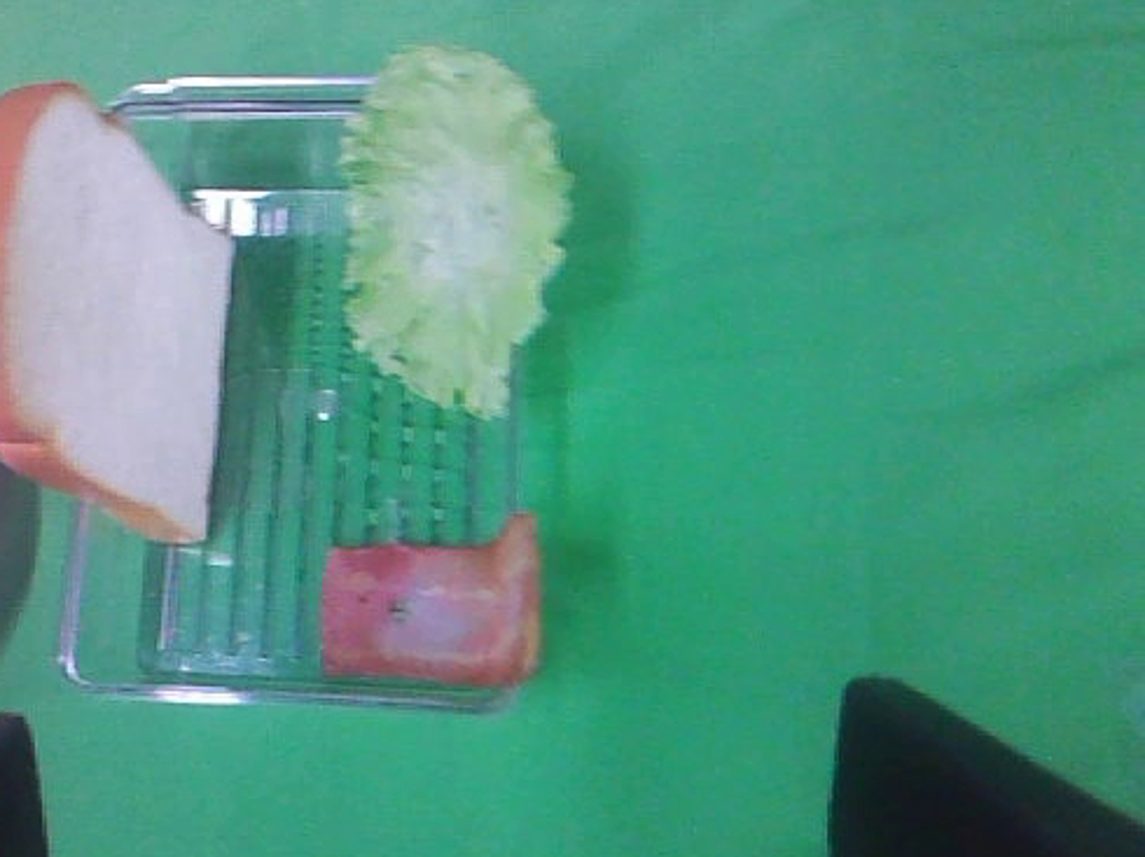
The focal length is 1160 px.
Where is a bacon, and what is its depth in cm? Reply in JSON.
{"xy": [445, 612], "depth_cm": 36.7}
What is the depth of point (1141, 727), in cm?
35.2
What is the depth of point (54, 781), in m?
0.375
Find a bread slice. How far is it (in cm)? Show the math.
Location: (75, 286)
Edges: (61, 489), (96, 107)
Span in the image = sqrt((96 - 61)^2 + (489 - 107)^2) = 384 px
Actual span ≈ 10.1 cm
Distance = focal length * actual span / span in the image = 1160 * 10.1 / 384 = 30.5 cm
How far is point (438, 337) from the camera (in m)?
0.382
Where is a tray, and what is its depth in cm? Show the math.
Location: (335, 458)
Edges: (285, 701), (301, 78)
Span in the image = sqrt((301 - 285)^2 + (701 - 78)^2) = 623 px
Actual span ≈ 21.0 cm
Distance = focal length * actual span / span in the image = 1160 * 21.0 / 623 = 39.1 cm
